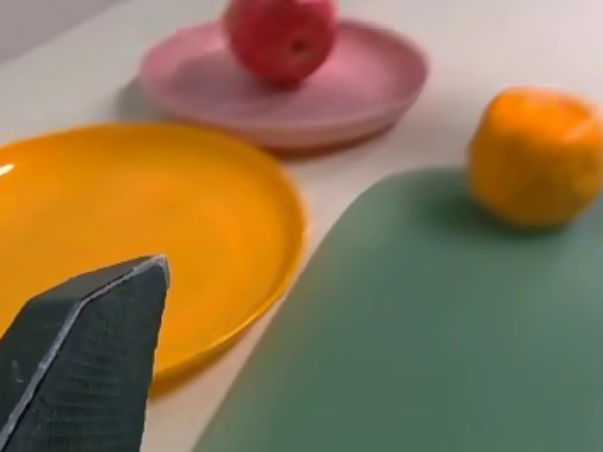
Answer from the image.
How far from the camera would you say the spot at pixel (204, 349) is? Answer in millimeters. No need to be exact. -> 265 millimeters.
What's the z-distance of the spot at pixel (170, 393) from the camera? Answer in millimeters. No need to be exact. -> 266 millimeters.
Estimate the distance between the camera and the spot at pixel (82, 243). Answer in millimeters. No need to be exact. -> 344 millimeters.
